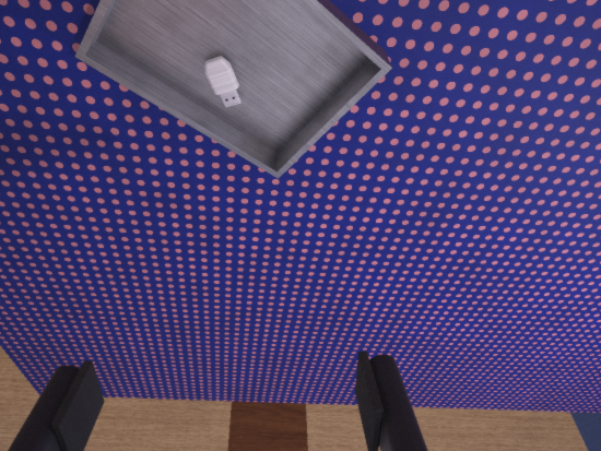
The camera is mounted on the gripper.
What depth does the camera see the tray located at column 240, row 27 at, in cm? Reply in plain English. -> In this image, the depth of the tray located at column 240, row 27 is roughly 26.4 centimetres.
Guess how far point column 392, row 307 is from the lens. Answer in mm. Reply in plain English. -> From where the picture was taken, point column 392, row 307 is about 525 millimetres away.
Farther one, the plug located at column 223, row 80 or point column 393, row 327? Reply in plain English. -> Comparing the plug located at column 223, row 80 with point column 393, row 327, the object at greater depth is point column 393, row 327.
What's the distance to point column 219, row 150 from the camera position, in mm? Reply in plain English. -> The z-distance from the camera to point column 219, row 150 is 338 millimetres.
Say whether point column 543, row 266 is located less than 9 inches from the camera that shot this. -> no
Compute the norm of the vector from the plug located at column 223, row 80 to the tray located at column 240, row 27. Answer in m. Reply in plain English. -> The distance of the plug located at column 223, row 80 from the tray located at column 240, row 27 is about 0.036 metres.
